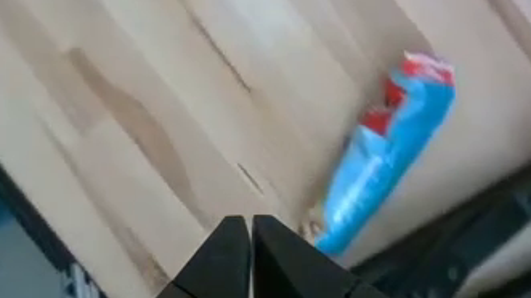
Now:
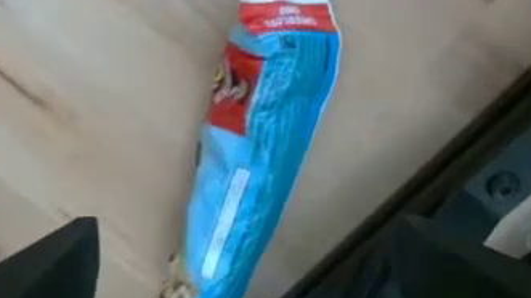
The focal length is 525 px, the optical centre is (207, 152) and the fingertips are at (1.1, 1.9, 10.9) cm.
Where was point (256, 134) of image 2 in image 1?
[392, 138]
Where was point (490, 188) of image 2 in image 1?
[529, 199]
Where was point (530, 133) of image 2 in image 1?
out of view
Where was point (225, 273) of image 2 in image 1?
[348, 223]
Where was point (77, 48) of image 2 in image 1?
[283, 62]
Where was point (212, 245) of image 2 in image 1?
[343, 203]
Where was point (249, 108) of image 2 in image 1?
[391, 121]
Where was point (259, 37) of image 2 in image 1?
[408, 81]
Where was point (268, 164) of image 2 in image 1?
[393, 158]
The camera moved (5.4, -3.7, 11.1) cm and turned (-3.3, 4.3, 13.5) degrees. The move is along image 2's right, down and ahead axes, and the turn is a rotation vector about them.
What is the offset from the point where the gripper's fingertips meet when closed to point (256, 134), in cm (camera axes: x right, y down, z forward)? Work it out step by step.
Same point in image 1: (392, 138)
Lens distortion: small
With the camera's turn undone = (392, 138) rotated by (3.3, -4.3, -13.5) degrees = (338, 71)
Shift in x = 338 - 256 = 82 px
Pixels from centre = 338 - 207 = 131 px
Depth = (focal length * move right - pixels from centre * move ahead) / shift = (525 * 5.4 - 131 * 11.1) / 82 = (2835 - 1454.1) / 82 = 1380.9 / 82 = 16.8 cm
Right of the camera = (x - centre x) * depth / focal length = (256 - 207) * 16.8 / 525 = 1.6 cm
Down from the camera = (y - centre y) * depth / focal length = (134 - 152) * 16.8 / 525 = -0.6 cm
From the fingertips = (right, down, depth) - fingertips = (1.6, -0.6, 16.8) - (1.1, 1.9, 10.9) = (0.5, -2.5, 5.9) cm
Between the fingers? no
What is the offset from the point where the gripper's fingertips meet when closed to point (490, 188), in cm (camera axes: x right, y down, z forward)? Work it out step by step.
Same point in image 1: (529, 199)
Lens distortion: small
With the camera's turn undone = (529, 199) rotated by (3.3, -4.3, -13.5) degrees = (476, 99)
Shift in y = 99 - 188 = -89 px
Pixels from centre = 99 - 152 = -53 px
Depth = (focal length * move down - pixels from centre * move ahead) / shift = (525 * (-3.7) - (-53) * 11.1) / (-89) = (-1942.5 - (-588.3)) / (-89) = -1354.2 / (-89) = 15.2 cm
Right of the camera = (x - centre x) * depth / focal length = (490 - 207) * 15.2 / 525 = 8.2 cm
Down from the camera = (y - centre y) * depth / focal length = (188 - 152) * 15.2 / 525 = 1.0 cm
From the fingertips = (right, down, depth) - fingertips = (8.2, 1.0, 15.2) - (1.1, 1.9, 10.9) = (7.1, -0.9, 4.3) cm
Between the fingers? no
